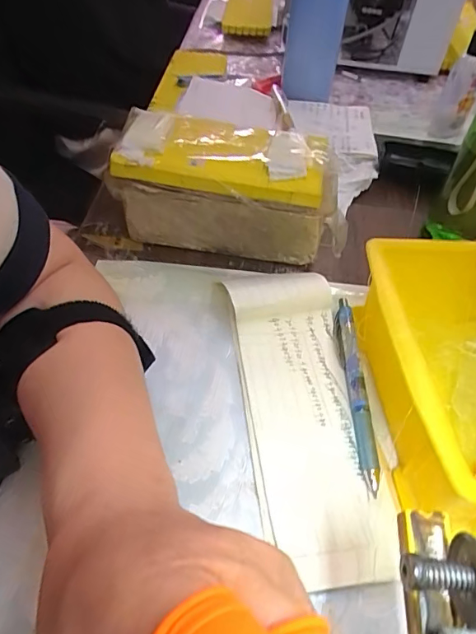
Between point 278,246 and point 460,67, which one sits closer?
point 278,246

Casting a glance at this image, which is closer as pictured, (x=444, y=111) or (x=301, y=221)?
(x=301, y=221)

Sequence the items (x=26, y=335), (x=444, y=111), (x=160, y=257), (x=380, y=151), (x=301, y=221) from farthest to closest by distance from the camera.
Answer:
(x=444, y=111) > (x=380, y=151) > (x=160, y=257) > (x=301, y=221) > (x=26, y=335)

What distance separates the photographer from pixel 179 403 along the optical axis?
0.306 m

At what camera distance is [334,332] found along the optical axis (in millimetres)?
352

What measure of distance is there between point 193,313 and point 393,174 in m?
0.285

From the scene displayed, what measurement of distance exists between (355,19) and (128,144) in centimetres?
56.4

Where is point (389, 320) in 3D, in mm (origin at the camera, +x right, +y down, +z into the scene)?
(88, 2, 272)

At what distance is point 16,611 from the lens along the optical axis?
0.221 meters

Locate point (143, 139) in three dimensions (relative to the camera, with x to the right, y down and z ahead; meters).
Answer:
(-0.070, -0.133, 0.348)

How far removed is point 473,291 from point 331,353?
0.110m

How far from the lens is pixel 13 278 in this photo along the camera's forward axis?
0.858 feet

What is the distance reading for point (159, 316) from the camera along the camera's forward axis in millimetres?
353

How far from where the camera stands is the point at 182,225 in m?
0.386

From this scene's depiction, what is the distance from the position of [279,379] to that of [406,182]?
29.1 centimetres

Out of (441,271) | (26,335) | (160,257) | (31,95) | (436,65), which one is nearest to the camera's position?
(26,335)

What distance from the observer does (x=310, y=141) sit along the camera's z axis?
35.8 centimetres

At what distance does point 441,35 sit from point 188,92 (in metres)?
0.332

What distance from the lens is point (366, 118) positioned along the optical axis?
0.579m

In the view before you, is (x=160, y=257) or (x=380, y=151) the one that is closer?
(x=160, y=257)

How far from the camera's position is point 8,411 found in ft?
0.806

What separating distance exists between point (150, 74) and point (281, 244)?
0.566 meters

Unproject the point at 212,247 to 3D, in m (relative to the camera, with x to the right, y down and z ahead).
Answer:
(-0.022, -0.060, 0.401)
